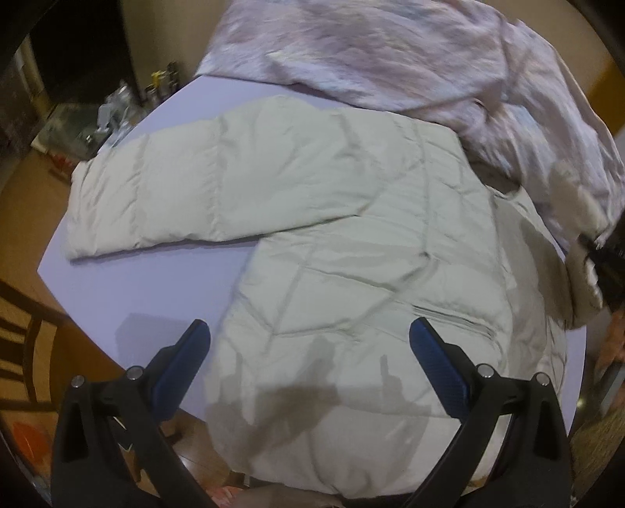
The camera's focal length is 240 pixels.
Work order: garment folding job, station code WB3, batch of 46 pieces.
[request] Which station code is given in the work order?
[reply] The station code is WB3.
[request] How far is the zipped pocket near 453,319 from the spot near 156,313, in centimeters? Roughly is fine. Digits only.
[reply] 29
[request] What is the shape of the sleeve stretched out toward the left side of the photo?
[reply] The sleeve is long and roughly rectangular.
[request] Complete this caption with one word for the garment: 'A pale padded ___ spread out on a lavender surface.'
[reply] Jacket
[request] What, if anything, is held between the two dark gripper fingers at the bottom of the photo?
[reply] The gripper fingers are open and are not holding anything between them.
